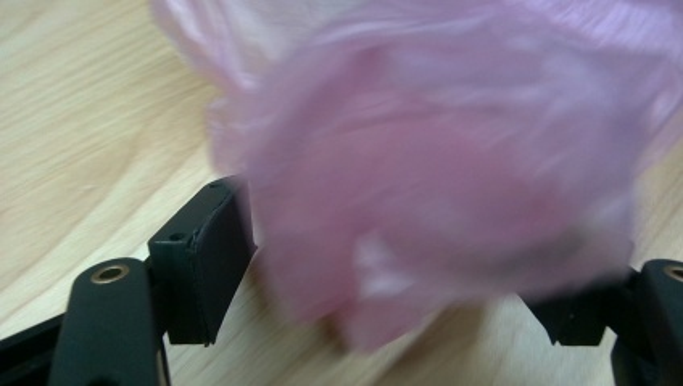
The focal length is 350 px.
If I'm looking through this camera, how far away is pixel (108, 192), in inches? 4.7
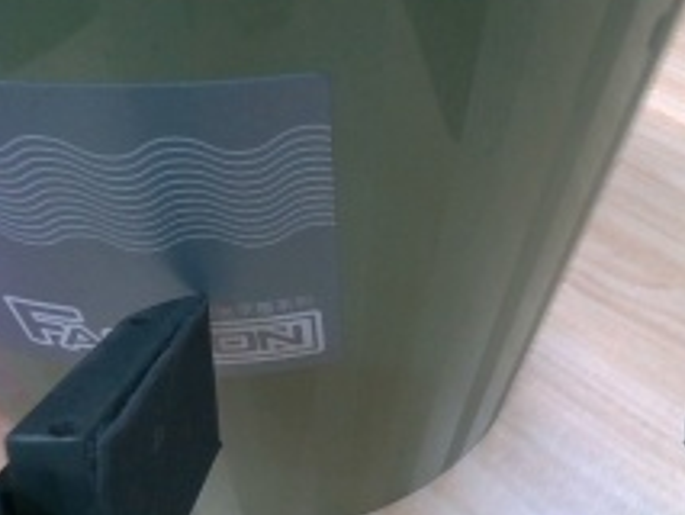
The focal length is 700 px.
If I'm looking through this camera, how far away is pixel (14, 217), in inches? 3.7
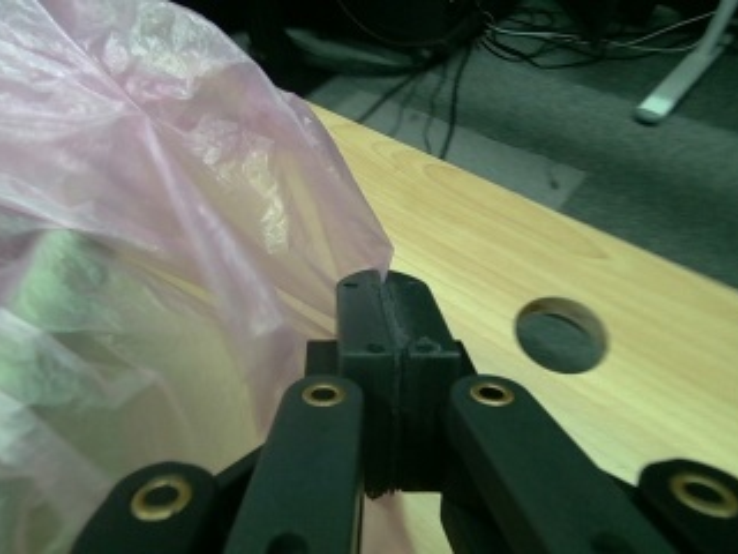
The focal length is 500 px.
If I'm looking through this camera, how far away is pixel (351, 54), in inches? 62.6
